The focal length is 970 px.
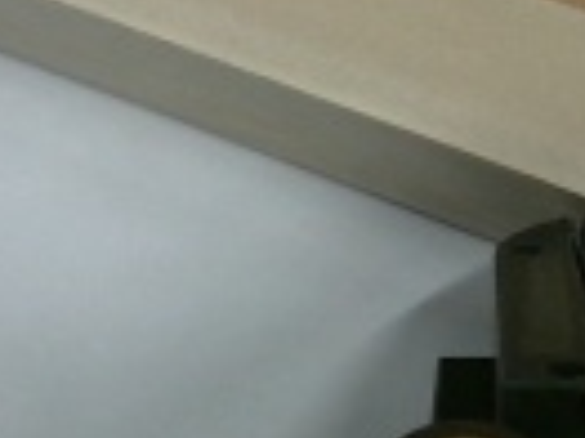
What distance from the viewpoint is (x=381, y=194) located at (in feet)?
0.468

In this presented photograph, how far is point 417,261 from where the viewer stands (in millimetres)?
133

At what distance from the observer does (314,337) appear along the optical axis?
0.129 meters

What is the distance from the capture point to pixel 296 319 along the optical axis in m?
0.131

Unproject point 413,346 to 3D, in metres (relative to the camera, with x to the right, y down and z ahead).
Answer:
(0.016, 0.017, 0.127)

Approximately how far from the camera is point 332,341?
0.129 m

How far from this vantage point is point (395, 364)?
4.97 inches

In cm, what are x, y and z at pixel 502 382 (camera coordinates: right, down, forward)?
(1.7, 1.3, 7.5)

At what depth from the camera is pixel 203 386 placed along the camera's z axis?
126 millimetres

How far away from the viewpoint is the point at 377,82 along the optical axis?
13.0 centimetres

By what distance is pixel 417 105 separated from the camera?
12.8cm

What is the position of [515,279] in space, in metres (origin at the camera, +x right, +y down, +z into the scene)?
(0.022, 0.006, 0.092)
